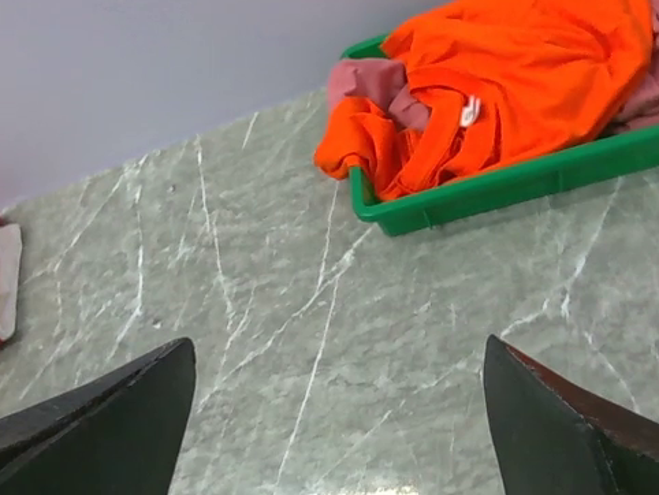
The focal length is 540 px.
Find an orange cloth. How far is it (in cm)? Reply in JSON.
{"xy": [550, 41], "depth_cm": 49.5}
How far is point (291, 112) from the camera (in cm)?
69.3
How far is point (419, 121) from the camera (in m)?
0.571
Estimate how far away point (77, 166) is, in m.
0.786
